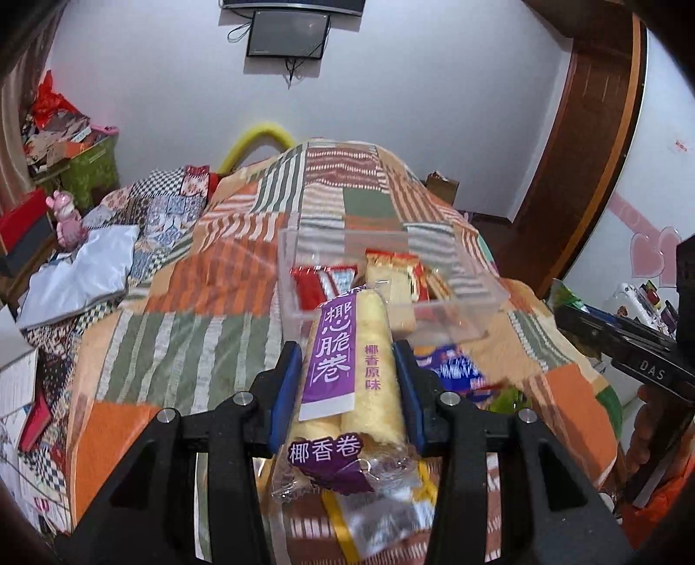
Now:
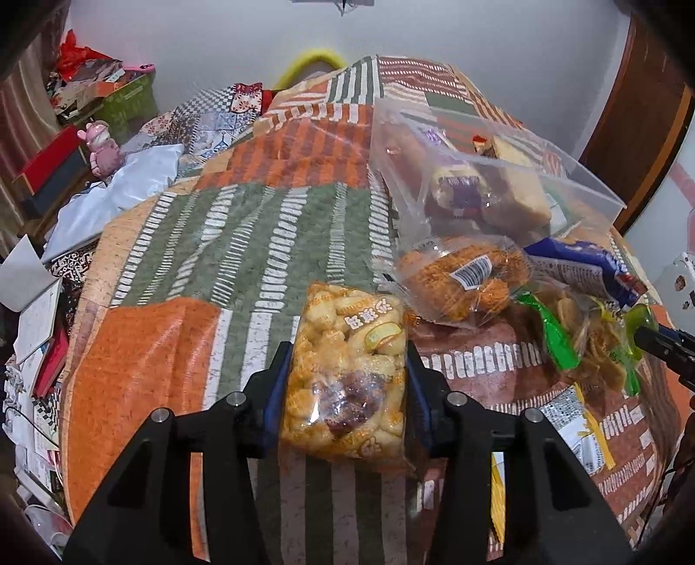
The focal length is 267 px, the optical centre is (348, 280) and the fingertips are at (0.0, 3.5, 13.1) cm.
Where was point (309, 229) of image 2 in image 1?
[223, 354]
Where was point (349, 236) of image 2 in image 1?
[250, 360]
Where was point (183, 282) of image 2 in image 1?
[145, 392]
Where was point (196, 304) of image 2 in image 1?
[156, 410]
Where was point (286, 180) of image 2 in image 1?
[210, 309]
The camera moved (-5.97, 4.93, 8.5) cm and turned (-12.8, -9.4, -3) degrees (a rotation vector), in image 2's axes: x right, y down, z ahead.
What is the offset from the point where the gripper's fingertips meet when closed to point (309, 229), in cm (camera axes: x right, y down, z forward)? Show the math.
Same point in image 1: (223, 354)
Lens distortion: too large to triangulate
Depth by eye ≈ 18.7 cm
Right of the camera = (x - centre x) * depth / focal length = (309 - 348) * 18.7 / 267 = -2.7 cm
Down from the camera = (y - centre y) * depth / focal length = (229 - 280) * 18.7 / 267 = -3.6 cm
From the fingertips = (right, down, depth) - fingertips = (-2.7, -3.6, 18.7) - (0.0, 3.5, 13.1) = (-2.7, -7.1, 5.6) cm
Is that point where the fingertips would close? no
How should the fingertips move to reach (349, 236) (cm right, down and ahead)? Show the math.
Same point in image 1: (250, 360)
Lens distortion: too large to triangulate
Depth by eye ≈ 18.8 cm
Right of the camera = (x - centre x) * depth / focal length = (349 - 348) * 18.8 / 267 = 0.1 cm
Down from the camera = (y - centre y) * depth / focal length = (236 - 280) * 18.8 / 267 = -3.1 cm
From the fingertips = (right, down, depth) - fingertips = (0.1, -3.1, 18.8) - (0.0, 3.5, 13.1) = (0.1, -6.6, 5.7) cm
Is that point where the fingertips would close? no
